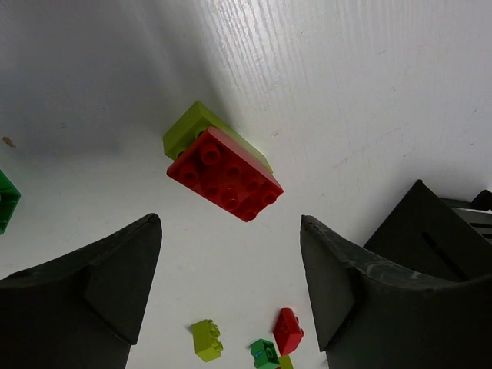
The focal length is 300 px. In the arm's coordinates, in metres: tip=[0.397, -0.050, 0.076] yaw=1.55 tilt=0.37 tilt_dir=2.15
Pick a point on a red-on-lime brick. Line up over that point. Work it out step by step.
Red-on-lime brick: at (216, 167)
Spot straight below the gripper: (218, 192)
Gap right in the picture ~ 0.000 m
Gap up in the picture ~ 0.016 m
Picture right, in the arm's axes = (cos(yaw), sin(yaw)) = (cos(1.55), sin(1.55)) = (0.021, 1.000)
Picture up, in the arm's axes = (-sin(yaw), cos(yaw)) = (-1.000, 0.021)
Move = gap right * picture right + gap up * picture up = 0.000 * (0.021, 1.000) + 0.016 * (-1.000, 0.021) = (-0.016, 0.000) m
Goal = tip + move = (0.397, -0.050) + (-0.016, 0.000) = (0.381, -0.050) m
Length of the move = sqrt((-0.016)**2 + 0.000**2) = 0.016 m
Lined up before the move (within 0.02 m)? 0.016 < 0.02, so yes
